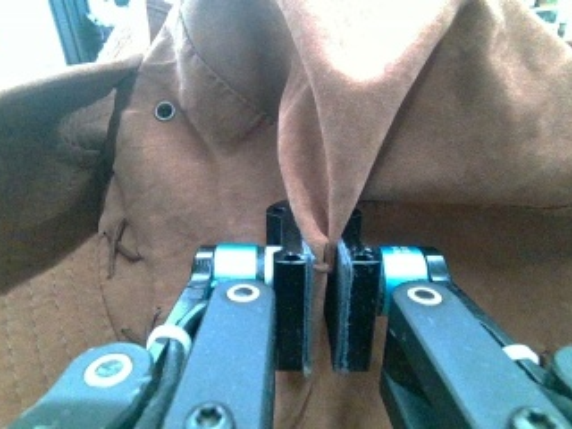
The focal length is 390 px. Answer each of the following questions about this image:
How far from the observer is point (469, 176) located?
15.5 centimetres

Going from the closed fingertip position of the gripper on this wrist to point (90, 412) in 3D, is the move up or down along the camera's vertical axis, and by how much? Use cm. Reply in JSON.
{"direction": "down", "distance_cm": 1.8}

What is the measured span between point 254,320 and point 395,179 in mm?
101

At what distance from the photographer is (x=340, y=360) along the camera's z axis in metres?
0.093

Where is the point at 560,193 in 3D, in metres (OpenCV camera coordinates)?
(0.100, -0.008, 0.145)

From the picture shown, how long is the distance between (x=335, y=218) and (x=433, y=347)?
0.044m

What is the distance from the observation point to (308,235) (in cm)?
10.1

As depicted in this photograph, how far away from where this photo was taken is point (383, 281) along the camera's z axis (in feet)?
0.278

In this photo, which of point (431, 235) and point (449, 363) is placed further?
point (431, 235)

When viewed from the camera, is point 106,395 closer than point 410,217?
Yes

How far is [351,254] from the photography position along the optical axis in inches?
3.48

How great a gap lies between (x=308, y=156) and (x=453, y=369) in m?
0.074

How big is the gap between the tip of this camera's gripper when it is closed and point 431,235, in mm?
86

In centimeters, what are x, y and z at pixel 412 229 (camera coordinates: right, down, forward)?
(5.6, 0.7, 17.5)

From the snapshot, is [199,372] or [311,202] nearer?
[199,372]

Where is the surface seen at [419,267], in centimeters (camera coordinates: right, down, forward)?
(2.9, 1.1, 8.4)

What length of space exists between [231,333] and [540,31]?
0.539ft

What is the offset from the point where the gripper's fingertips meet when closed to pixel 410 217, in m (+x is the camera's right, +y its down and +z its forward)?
(0.050, -0.006, 0.062)

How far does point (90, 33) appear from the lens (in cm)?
111.6

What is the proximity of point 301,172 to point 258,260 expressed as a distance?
3.8cm

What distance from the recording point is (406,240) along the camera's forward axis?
0.574 ft

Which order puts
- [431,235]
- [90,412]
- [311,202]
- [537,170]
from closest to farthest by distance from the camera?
[90,412] → [311,202] → [537,170] → [431,235]

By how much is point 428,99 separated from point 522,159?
0.133 ft

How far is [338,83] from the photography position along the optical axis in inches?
3.93

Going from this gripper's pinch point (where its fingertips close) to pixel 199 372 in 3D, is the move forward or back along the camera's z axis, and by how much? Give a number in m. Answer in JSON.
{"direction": "back", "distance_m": 0.059}

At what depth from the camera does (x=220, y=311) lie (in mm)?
69

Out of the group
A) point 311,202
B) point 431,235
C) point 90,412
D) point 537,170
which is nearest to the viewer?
point 90,412
